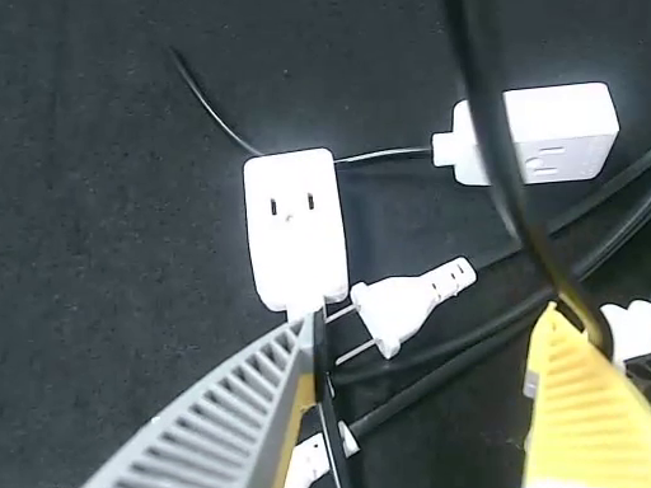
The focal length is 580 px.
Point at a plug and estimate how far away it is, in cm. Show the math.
Pixel: (393, 306)
Edge pixels: (365, 326), (470, 265)
Size in pixels = √((470 − 365)² + (326 − 265)²) = 121 px
Real size ≈ 3.8 cm
Depth = focal length × real size / size in pixels = 580 × 3.8 / 121 = 18.2 cm
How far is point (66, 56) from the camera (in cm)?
23.5
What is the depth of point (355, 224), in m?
0.197
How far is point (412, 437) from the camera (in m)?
0.168
